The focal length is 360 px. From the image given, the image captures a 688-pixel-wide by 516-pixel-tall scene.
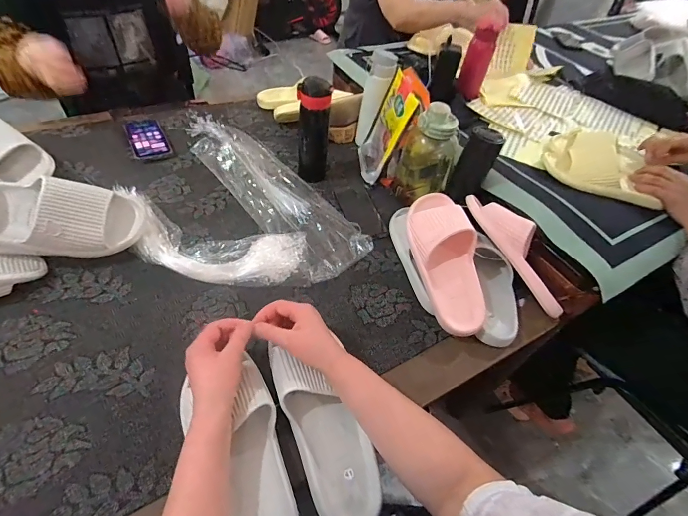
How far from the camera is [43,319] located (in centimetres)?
55.0

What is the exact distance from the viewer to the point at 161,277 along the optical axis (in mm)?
619

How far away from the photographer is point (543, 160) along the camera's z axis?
0.78 m

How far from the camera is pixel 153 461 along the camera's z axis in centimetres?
44.6

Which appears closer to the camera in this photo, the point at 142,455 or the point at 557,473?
the point at 142,455

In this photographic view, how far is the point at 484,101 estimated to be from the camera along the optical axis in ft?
3.20

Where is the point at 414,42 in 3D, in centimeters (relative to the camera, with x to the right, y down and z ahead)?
(22.9, -70.2, 118.2)

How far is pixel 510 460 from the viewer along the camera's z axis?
110.6 centimetres

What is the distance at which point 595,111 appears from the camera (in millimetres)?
988

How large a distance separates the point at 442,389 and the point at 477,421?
747mm

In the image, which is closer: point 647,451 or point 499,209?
point 499,209

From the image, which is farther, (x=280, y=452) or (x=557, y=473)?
(x=557, y=473)

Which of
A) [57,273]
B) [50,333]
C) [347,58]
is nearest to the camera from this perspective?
[50,333]

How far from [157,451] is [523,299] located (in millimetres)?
627

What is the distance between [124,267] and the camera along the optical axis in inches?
24.58

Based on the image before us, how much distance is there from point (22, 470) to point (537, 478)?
122.2 centimetres

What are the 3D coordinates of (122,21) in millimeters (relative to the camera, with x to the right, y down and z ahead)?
(-572, -610, 937)

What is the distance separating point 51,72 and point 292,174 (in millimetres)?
480

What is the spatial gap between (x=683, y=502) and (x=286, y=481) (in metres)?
1.33

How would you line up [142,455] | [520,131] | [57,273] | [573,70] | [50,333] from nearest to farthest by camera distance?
[142,455]
[50,333]
[57,273]
[520,131]
[573,70]

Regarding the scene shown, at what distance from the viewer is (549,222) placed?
690 mm

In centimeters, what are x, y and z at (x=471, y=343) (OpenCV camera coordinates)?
(21.2, 14.2, 60.3)

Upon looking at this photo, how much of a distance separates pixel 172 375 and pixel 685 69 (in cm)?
150.1
